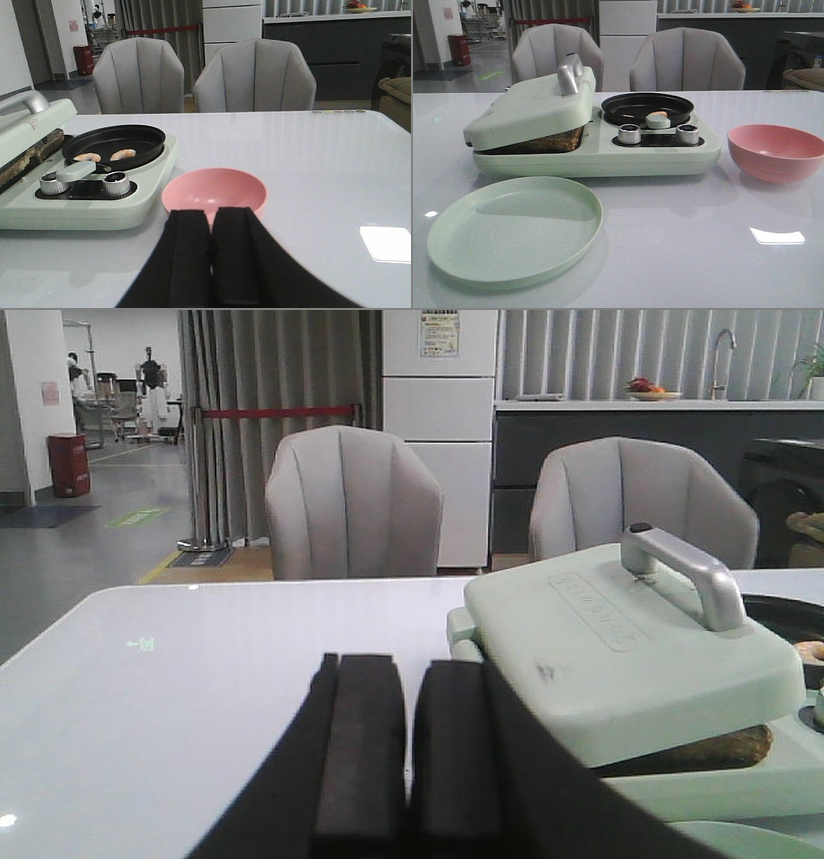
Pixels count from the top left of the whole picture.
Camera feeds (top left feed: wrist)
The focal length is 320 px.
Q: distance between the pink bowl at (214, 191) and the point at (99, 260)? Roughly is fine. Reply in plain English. They're about 17 cm apart.
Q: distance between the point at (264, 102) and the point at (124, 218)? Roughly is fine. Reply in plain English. They're about 105 cm apart.
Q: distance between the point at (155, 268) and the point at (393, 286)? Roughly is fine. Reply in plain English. They're about 33 cm apart.
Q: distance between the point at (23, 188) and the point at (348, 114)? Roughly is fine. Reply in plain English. They're about 75 cm apart.
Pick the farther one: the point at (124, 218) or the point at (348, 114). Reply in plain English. the point at (348, 114)
